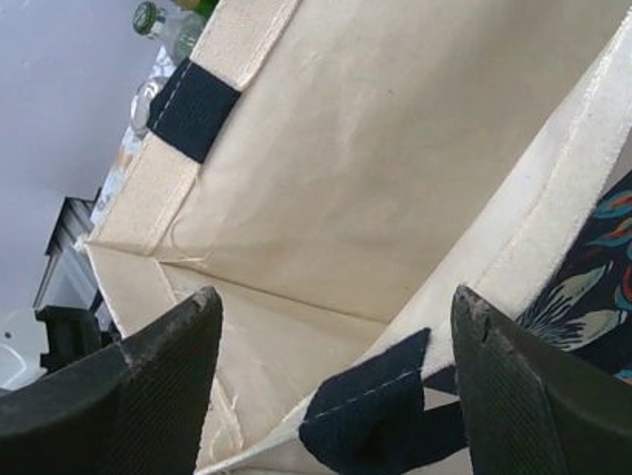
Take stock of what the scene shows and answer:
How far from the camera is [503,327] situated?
0.11 meters

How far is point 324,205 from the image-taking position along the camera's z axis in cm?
31.8

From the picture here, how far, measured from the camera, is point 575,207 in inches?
5.19

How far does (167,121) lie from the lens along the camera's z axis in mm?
268

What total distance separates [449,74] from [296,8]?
88 mm

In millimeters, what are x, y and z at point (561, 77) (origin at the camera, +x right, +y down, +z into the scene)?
(133, -86, 319)

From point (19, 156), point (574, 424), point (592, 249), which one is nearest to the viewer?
point (574, 424)

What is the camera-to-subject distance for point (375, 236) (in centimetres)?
34.7

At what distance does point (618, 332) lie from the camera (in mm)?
259

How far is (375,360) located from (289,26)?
0.16m

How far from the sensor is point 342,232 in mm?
334

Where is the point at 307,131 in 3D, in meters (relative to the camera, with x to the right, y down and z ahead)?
(-0.004, -0.050, 0.289)

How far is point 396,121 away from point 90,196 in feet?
2.38

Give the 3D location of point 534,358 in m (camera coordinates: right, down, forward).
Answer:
(0.034, 0.019, 0.094)

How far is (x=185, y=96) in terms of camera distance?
0.866ft

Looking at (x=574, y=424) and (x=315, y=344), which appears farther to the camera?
(x=315, y=344)

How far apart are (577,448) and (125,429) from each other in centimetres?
5.8

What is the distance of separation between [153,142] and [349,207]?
0.11 m

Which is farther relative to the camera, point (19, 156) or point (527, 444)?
point (19, 156)

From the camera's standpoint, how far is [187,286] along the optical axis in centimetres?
28.4

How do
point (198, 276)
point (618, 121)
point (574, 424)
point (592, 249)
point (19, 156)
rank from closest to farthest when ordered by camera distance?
1. point (574, 424)
2. point (618, 121)
3. point (592, 249)
4. point (198, 276)
5. point (19, 156)

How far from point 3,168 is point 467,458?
29.77 inches

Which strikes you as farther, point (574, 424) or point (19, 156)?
point (19, 156)
